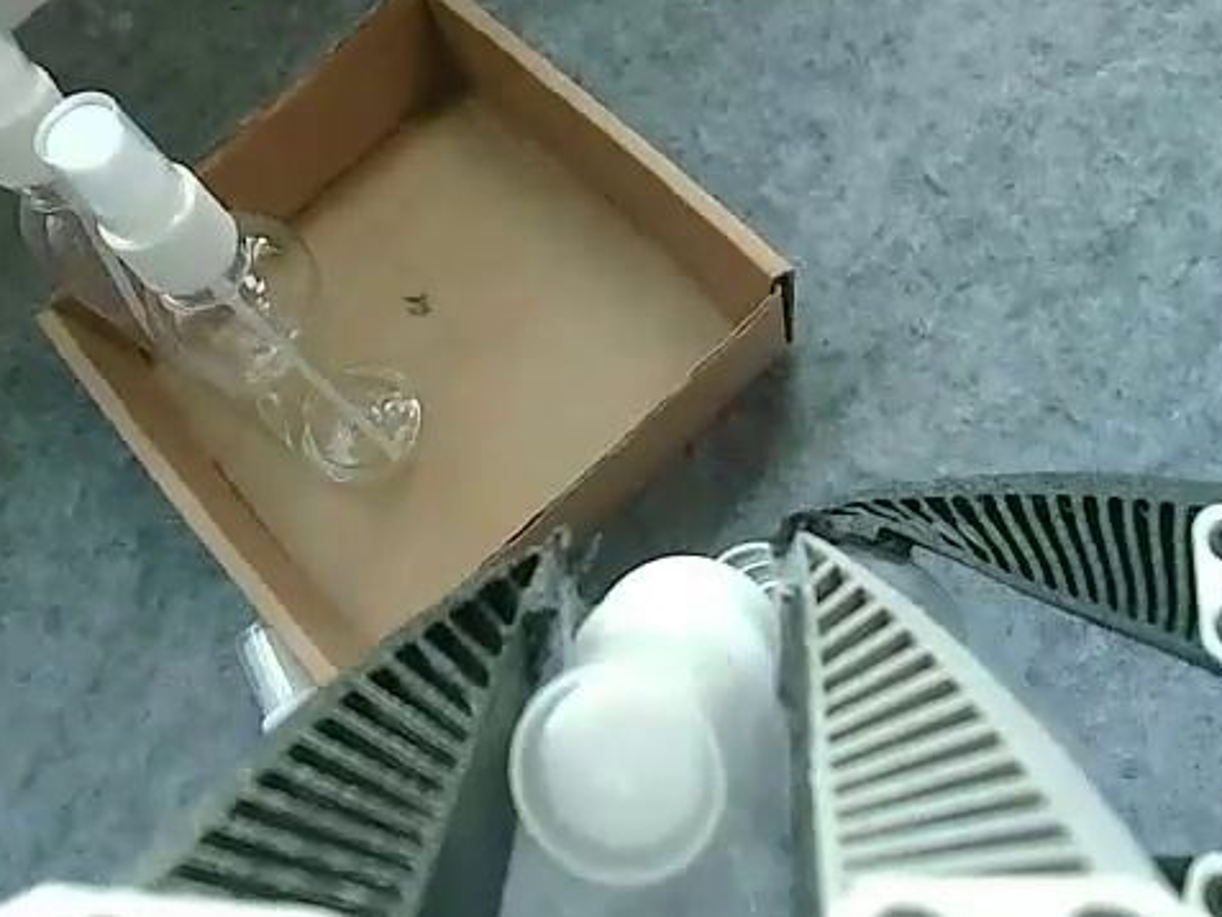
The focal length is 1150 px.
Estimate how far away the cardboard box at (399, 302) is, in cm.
33.2
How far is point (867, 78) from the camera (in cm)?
34.2
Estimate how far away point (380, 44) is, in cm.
33.9
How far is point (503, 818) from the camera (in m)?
0.111
